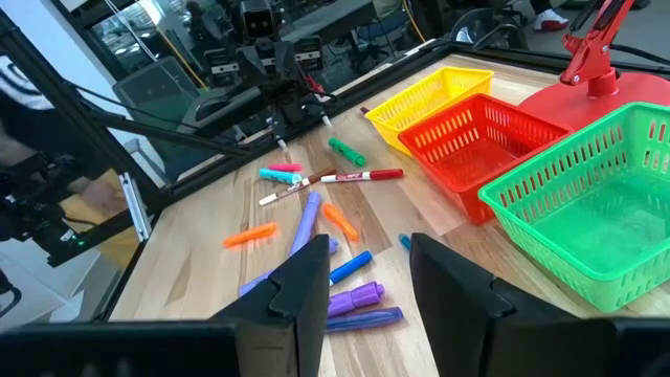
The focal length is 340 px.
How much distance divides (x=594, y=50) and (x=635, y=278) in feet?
0.768

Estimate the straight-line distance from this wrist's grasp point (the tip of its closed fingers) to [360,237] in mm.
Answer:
275

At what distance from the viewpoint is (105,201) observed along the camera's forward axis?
30.80 inches

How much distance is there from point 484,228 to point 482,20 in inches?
85.08

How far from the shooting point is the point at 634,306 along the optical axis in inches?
8.27

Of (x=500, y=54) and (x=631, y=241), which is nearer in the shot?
(x=631, y=241)

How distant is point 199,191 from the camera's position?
0.743m

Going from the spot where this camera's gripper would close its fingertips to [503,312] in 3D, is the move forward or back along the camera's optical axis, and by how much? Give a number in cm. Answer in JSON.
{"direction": "back", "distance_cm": 5.0}

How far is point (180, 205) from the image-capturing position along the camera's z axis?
71.7 centimetres

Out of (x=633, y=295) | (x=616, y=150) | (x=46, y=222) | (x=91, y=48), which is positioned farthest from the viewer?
(x=91, y=48)

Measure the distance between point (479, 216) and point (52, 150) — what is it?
843 mm

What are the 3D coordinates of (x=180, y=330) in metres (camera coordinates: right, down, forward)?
(-0.017, 0.015, 0.034)

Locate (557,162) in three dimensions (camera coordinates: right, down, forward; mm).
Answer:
(177, -20, 275)

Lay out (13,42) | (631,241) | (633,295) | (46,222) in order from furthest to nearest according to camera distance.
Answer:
1. (46,222)
2. (13,42)
3. (631,241)
4. (633,295)

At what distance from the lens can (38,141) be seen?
69.3 centimetres

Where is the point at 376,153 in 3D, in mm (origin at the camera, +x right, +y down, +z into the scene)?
(54, -53, 524)

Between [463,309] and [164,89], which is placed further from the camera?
[164,89]

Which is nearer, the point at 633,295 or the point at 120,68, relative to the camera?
the point at 633,295

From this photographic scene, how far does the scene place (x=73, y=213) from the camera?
76.2 centimetres

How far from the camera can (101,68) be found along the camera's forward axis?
3.001m

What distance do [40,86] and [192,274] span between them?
0.462 m

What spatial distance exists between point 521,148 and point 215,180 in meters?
0.616

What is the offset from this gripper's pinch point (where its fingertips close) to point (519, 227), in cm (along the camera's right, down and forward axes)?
(11.4, 1.0, 12.6)

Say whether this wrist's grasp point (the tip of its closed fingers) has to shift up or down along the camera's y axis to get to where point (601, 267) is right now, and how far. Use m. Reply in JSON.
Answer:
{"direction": "down", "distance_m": 0.039}

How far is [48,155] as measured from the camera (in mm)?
699

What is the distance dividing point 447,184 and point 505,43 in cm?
45.8

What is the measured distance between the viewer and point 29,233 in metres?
0.699
